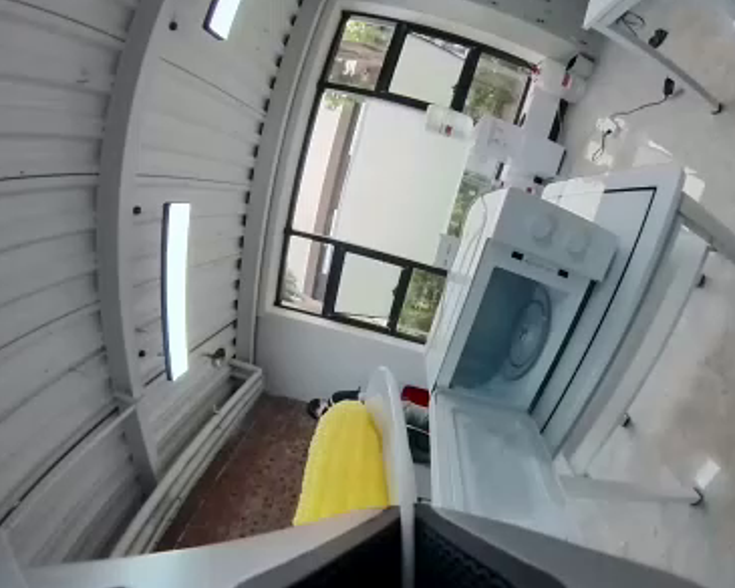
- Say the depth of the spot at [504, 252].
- 0.55m
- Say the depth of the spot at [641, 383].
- 0.51m
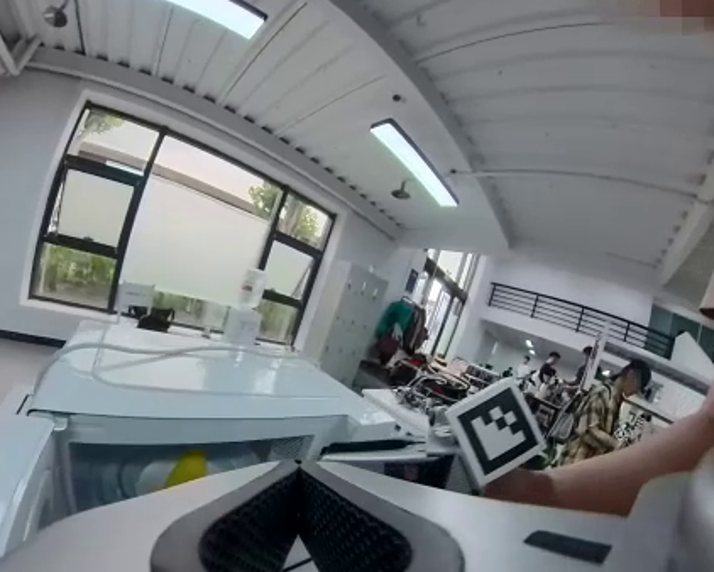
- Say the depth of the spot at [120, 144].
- 1.93m
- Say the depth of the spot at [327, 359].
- 3.51m
